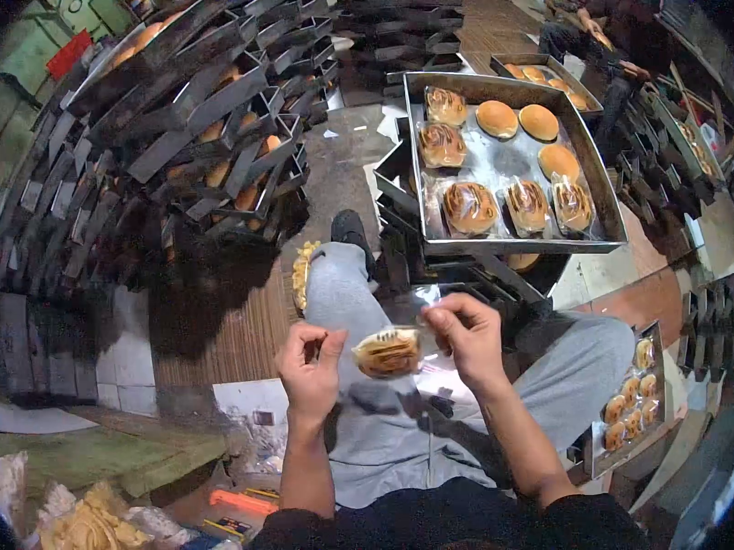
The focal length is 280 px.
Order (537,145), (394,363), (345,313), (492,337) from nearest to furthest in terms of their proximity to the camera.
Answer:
(492,337), (394,363), (345,313), (537,145)

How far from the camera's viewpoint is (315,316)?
0.462 metres

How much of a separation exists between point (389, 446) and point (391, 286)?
640 mm

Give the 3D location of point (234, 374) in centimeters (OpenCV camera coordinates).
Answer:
(-52.6, 39.6, 99.1)

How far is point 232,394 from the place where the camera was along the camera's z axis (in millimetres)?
965

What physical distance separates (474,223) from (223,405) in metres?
1.109

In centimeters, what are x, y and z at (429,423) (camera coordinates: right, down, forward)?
(11.8, 28.0, 47.3)

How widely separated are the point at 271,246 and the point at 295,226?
0.124 metres

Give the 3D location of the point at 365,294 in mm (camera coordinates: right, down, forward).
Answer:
(-2, 35, 499)

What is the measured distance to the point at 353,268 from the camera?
54.0cm

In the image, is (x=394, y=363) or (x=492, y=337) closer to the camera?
(x=492, y=337)

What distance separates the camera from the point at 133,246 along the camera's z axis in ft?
3.456

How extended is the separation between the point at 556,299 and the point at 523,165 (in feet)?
2.042

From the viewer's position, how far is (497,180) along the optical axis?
1.587 ft

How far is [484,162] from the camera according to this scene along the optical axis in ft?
1.629

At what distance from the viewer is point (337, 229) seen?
1003 mm

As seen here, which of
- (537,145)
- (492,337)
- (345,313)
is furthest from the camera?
(537,145)

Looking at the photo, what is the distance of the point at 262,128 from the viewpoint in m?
0.681

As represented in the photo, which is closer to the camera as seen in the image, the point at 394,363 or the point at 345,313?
the point at 394,363

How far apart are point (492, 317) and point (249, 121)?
728mm

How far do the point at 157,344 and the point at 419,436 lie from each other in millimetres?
1226

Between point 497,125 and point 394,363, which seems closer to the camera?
point 394,363

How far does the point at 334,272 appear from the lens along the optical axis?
494mm
